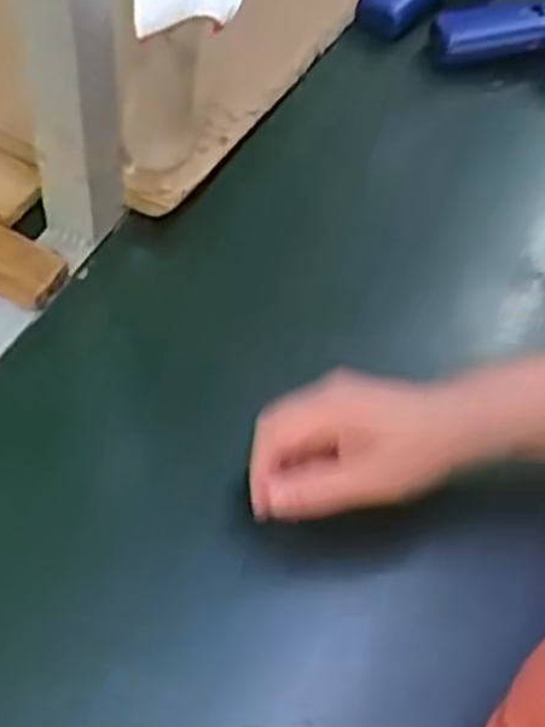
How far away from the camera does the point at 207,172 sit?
662 mm

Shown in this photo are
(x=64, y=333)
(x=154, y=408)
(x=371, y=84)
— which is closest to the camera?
(x=64, y=333)

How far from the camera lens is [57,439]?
0.60 m

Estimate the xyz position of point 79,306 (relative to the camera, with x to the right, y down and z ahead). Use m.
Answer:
(-0.137, -0.039, 0.627)

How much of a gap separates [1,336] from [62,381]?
55mm

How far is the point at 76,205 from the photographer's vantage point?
61.9cm

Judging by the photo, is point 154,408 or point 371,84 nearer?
point 154,408

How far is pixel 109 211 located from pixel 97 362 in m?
0.11

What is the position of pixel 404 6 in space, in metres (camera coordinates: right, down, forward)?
(0.107, -0.294, 0.810)

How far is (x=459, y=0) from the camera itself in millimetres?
812

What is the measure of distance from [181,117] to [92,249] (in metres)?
0.12

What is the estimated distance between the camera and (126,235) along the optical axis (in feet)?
2.12

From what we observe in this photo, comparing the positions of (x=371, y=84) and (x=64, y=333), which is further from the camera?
(x=371, y=84)

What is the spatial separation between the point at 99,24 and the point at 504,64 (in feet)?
1.23

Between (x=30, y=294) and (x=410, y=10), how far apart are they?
432 mm

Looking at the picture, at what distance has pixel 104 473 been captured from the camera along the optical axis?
2.112 ft

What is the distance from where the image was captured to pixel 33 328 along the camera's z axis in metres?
0.60

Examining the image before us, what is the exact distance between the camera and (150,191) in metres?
0.64

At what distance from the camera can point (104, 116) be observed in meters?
0.61

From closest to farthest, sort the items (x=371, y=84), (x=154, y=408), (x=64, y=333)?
1. (x=64, y=333)
2. (x=154, y=408)
3. (x=371, y=84)

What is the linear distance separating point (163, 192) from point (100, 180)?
0.04 m

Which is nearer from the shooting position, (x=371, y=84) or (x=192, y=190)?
(x=192, y=190)

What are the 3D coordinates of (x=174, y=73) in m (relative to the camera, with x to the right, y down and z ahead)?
(-0.069, -0.195, 0.635)
